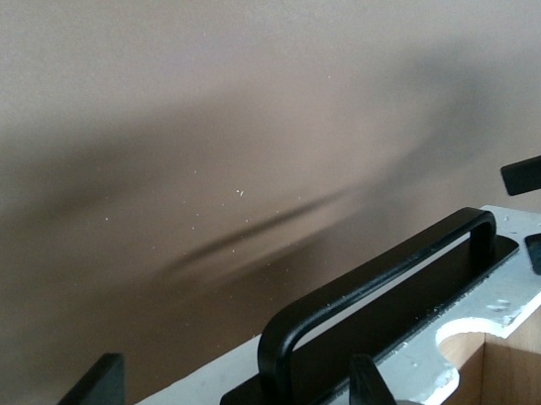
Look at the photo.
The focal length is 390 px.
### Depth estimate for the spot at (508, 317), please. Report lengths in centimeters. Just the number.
20.1

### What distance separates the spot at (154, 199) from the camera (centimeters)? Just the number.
25.7

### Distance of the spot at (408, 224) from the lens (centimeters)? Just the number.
45.3

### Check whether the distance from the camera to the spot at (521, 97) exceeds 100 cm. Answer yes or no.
no

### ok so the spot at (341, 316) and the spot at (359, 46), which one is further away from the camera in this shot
spot at (359, 46)

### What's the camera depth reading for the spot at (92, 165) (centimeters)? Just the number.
22.9

